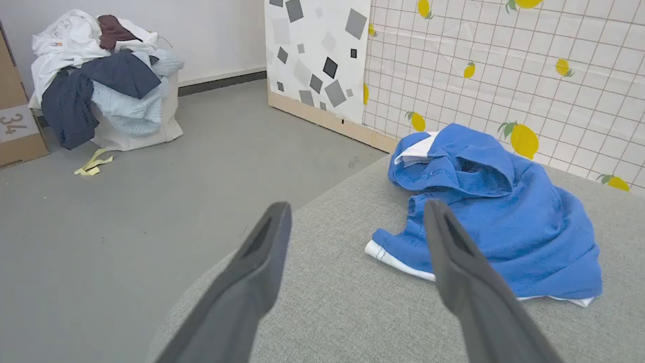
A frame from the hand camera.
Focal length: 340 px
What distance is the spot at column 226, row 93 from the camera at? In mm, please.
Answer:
Its depth is about 1897 mm.
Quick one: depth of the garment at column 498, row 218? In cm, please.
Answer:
That's 28.5 cm.
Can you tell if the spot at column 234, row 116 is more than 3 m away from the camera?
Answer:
No.
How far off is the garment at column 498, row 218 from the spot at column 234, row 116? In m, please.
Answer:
It comes to 1.484 m.
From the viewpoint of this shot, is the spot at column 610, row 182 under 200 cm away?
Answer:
Yes.
